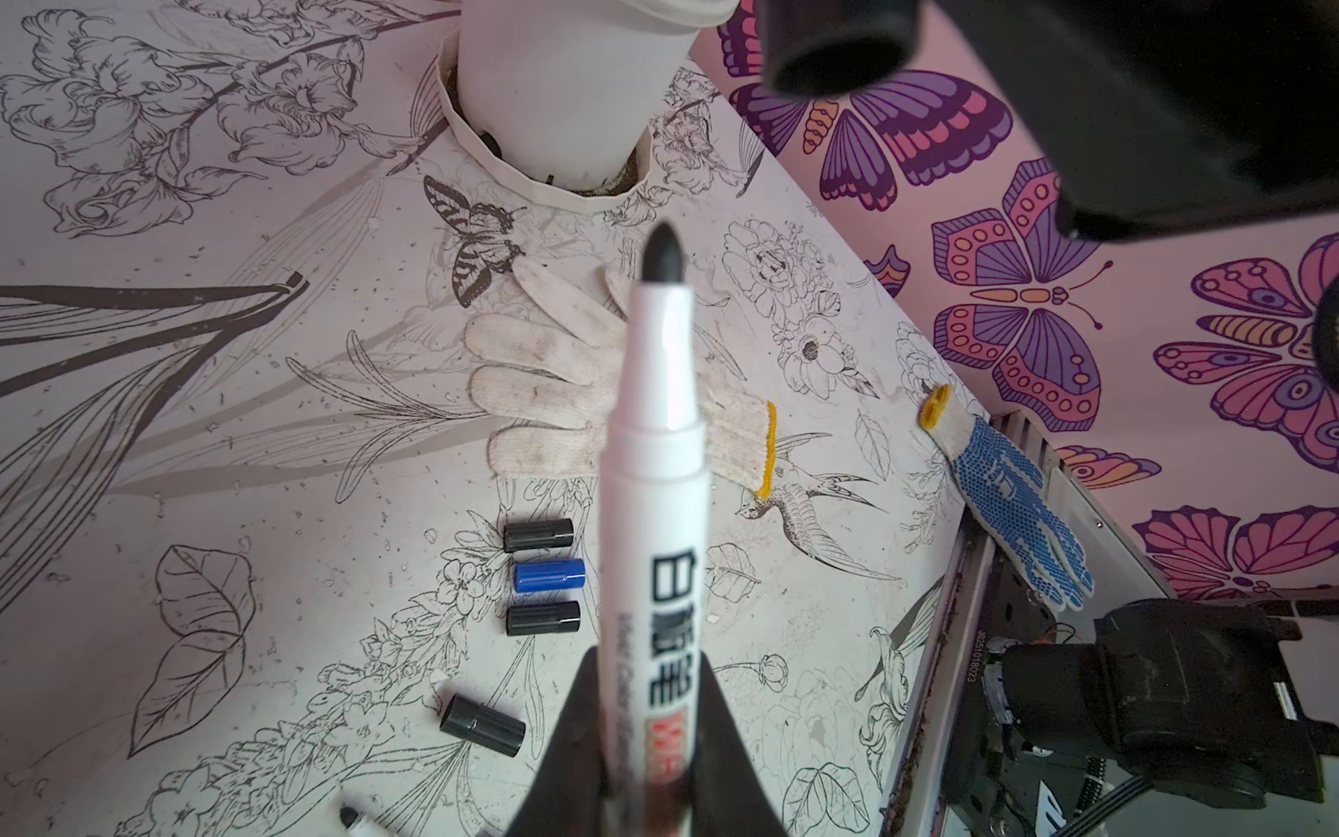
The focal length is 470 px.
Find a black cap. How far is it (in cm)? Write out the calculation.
Pixel: (471, 722)
Endpoints: (446, 711), (521, 741)
Apparent size = √((521 − 446)² + (741 − 711)²) = 81 px
Physical size ≈ 3.4 cm
Depth = focal length × physical size ÷ apparent size = 470 × 3.4 ÷ 81 = 19.7 cm
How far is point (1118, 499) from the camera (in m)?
0.515
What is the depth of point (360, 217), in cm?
26.9
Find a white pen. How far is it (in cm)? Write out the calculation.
Pixel: (644, 722)
Endpoints: (599, 529), (707, 532)
Apparent size = √((707 − 599)² + (532 − 529)²) = 108 px
Physical size ≈ 1.2 cm
Depth = focal length × physical size ÷ apparent size = 470 × 1.2 ÷ 108 = 5.2 cm
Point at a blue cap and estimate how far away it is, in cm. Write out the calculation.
Pixel: (537, 573)
Endpoints: (514, 578), (584, 572)
Apparent size = √((584 − 514)² + (578 − 572)²) = 70 px
Physical size ≈ 3.4 cm
Depth = focal length × physical size ÷ apparent size = 470 × 3.4 ÷ 70 = 22.8 cm
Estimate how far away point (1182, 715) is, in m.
0.245
